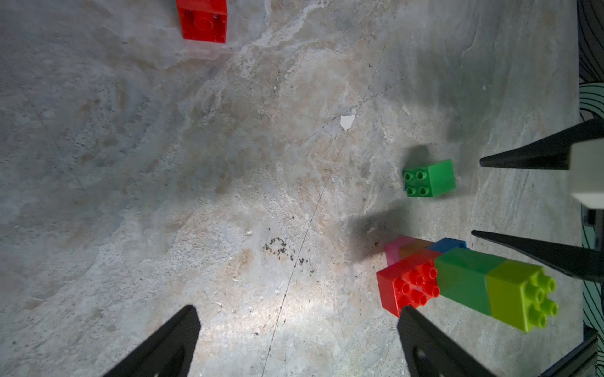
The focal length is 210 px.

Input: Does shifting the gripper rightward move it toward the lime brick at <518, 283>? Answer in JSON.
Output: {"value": true}
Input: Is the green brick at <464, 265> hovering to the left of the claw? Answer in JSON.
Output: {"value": false}
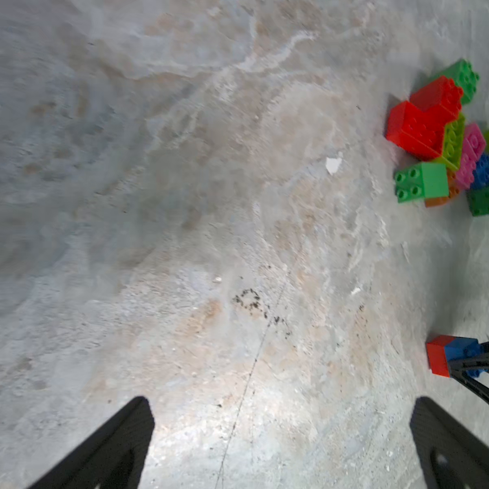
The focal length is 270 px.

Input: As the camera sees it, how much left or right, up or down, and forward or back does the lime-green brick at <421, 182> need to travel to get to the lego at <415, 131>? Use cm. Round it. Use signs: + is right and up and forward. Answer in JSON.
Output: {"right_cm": 0, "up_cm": 5, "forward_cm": 1}
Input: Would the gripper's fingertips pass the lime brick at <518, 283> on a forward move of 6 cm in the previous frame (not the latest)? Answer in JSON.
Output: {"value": true}
